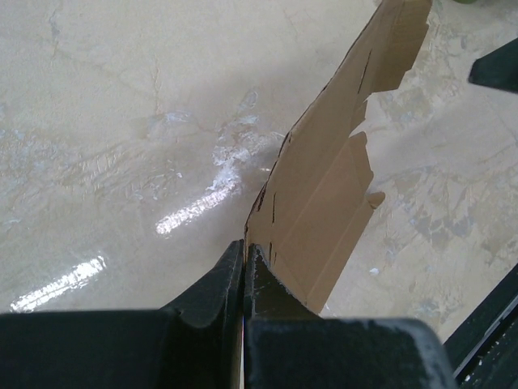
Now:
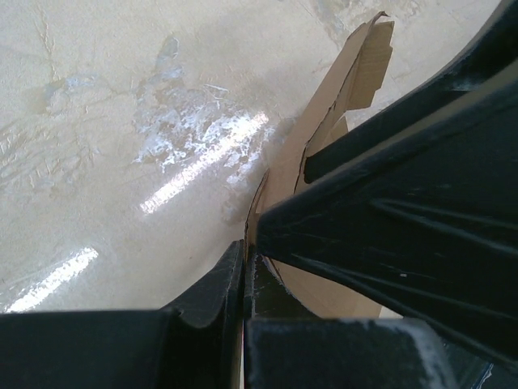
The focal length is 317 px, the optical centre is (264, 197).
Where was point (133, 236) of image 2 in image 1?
[199, 251]
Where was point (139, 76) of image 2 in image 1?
[222, 119]
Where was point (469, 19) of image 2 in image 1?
[502, 105]
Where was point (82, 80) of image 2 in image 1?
[178, 116]
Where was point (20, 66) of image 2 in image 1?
[134, 100]
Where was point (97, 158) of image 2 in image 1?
[180, 181]
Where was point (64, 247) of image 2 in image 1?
[142, 252]
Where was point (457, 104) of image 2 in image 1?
moved
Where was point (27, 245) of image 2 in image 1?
[114, 246]
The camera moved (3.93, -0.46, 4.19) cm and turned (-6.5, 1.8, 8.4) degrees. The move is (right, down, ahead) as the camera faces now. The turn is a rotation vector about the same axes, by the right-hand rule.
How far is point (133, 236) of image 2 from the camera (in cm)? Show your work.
Match in image 1: (199, 251)
Lens distortion: small
Without the rotation = (199, 251) rotated by (6.5, -1.8, -8.4) degrees = (196, 224)
Shift in x = 196 - 133 = 63 px
Pixels from centre = 196 - 264 = -68 px
Depth = (focal length * move right - pixels from centre * move ahead) / shift = (317 * 3.93 - (-68) * 4.19) / 63 = (1245.81 - (-284.92)) / 63 = 1530.73 / 63 = 24.3 cm
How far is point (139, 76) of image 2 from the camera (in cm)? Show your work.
Match in image 1: (222, 119)
Lens distortion: small
Without the rotation = (222, 119) rotated by (6.5, -1.8, -8.4) degrees = (196, 87)
Shift in x = 196 - 139 = 57 px
Pixels from centre = 196 - 264 = -68 px
Depth = (focal length * move right - pixels from centre * move ahead) / shift = (317 * 3.93 - (-68) * 4.19) / 57 = (1245.81 - (-284.92)) / 57 = 1530.73 / 57 = 26.9 cm
